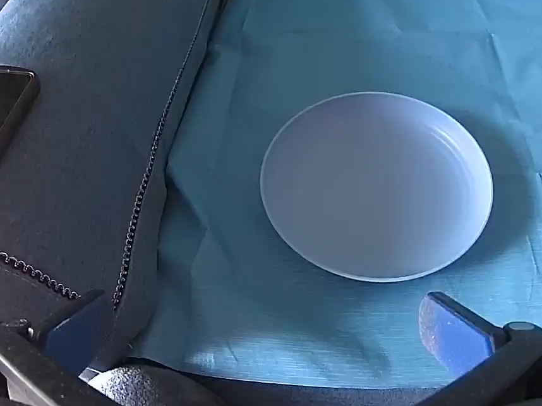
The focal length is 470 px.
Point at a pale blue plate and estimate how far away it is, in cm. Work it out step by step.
Pixel: (376, 185)
Endpoints: (260, 187), (492, 187)
Apparent span = 492 - 260 = 232 px
Physical span ≈ 19.7 cm
Distance = focal length × physical span / apparent span = 470 × 19.7 / 232 = 39.9 cm
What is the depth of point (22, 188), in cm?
27.3
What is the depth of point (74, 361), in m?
0.106
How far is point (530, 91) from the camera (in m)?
0.458
